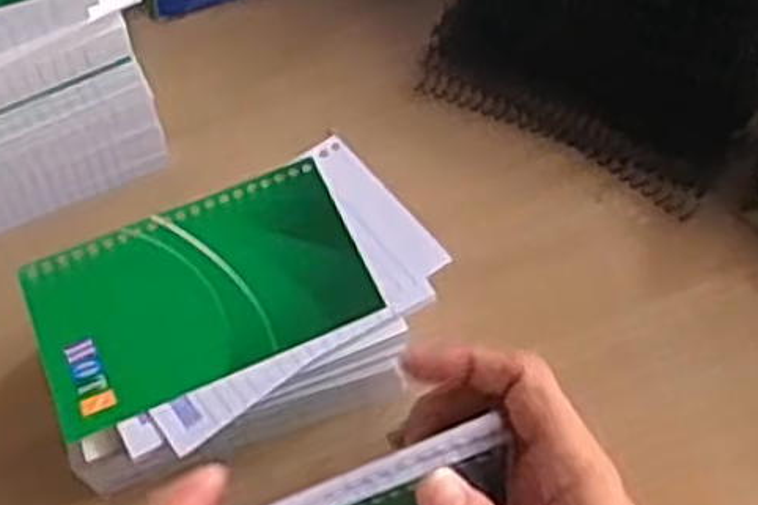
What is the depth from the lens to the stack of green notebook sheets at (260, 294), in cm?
45.2
